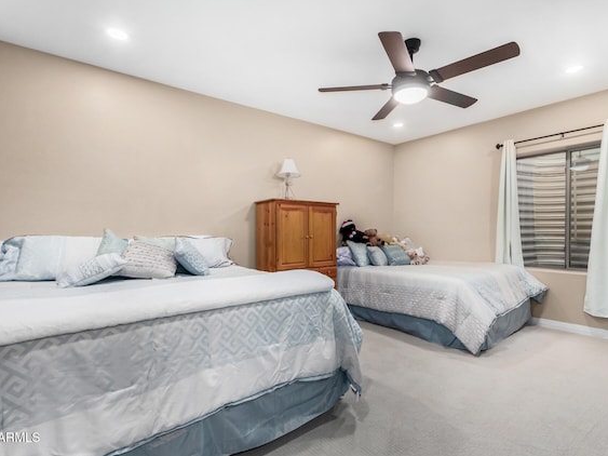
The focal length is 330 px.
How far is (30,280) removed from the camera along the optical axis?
232 cm

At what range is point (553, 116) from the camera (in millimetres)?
3742

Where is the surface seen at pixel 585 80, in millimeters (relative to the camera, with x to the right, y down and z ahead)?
(2760, -1441, 3160)

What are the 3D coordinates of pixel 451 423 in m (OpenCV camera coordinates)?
(0.85, 1.11, 1.86)

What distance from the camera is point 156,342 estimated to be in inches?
52.7

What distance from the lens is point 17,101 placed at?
2.64m

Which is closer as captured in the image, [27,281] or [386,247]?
[27,281]

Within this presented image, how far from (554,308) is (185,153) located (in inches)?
176

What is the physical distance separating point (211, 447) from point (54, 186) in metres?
2.50

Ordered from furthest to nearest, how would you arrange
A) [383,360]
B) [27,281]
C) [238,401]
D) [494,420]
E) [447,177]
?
[447,177]
[383,360]
[27,281]
[494,420]
[238,401]

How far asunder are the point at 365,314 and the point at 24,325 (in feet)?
11.1

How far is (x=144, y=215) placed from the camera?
3185 mm

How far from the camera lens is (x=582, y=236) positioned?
3.66 m

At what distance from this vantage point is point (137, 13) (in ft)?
7.41

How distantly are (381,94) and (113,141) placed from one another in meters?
2.70

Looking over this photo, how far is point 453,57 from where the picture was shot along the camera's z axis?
9.00 feet

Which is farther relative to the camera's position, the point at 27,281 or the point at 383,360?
the point at 383,360

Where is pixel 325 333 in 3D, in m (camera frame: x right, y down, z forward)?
(0.12, 0.60, 1.86)

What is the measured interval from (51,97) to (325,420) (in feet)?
10.7

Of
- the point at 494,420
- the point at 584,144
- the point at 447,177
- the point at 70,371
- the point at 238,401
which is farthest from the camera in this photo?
the point at 447,177

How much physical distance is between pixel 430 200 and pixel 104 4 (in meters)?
4.41

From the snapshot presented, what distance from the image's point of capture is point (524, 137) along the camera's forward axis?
397 centimetres

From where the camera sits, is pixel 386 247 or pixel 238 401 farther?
pixel 386 247
